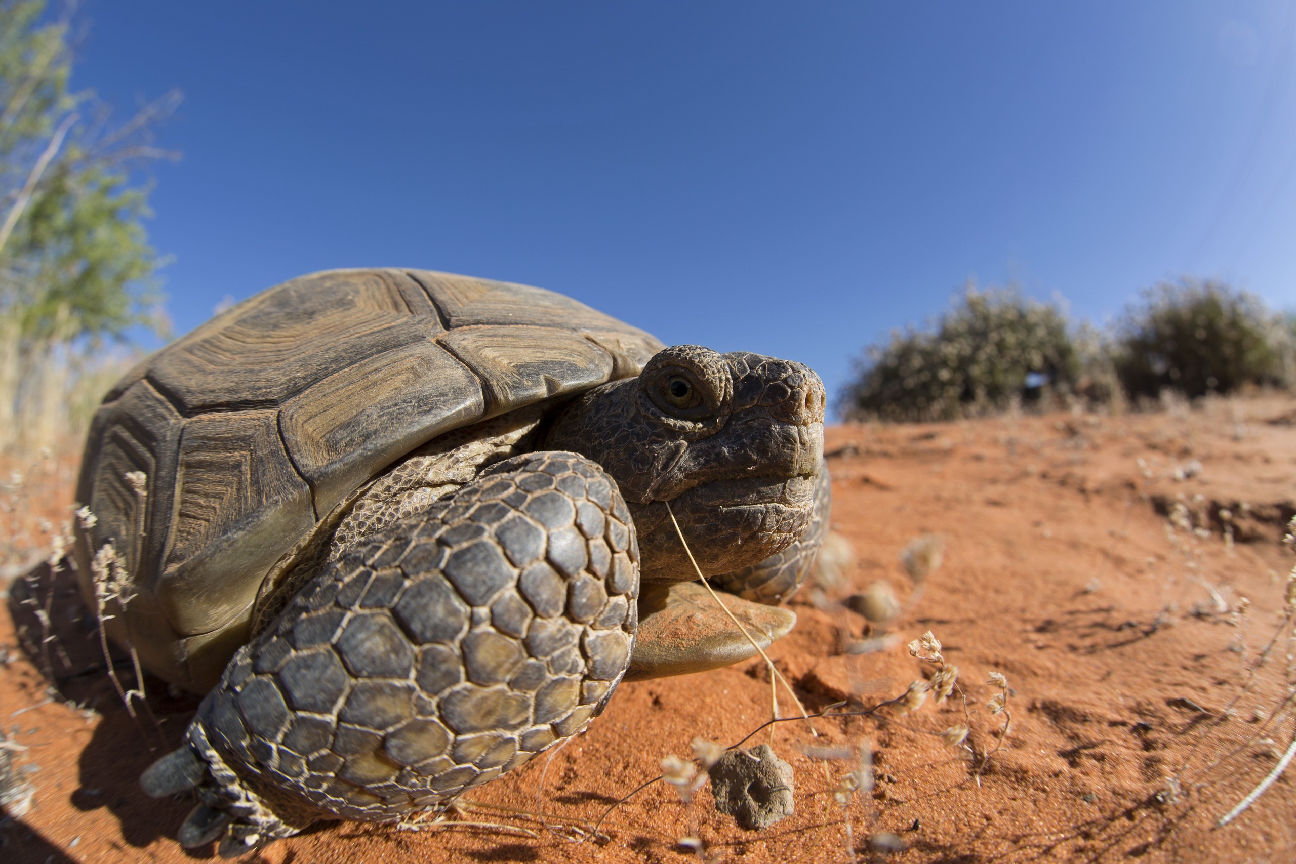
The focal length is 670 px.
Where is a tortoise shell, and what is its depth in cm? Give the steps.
Pixel: (305, 429)
Endpoints: (82, 564), (543, 289)
Size in the image = √((543 − 82)² + (564 − 289)²) = 537 px
Real size ≈ 19.0 cm
Distance = focal length × real size / size in the image = 670 × 19.0 / 537 = 23.7 cm
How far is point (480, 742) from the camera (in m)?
0.174
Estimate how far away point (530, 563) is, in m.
0.174
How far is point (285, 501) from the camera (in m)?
0.212
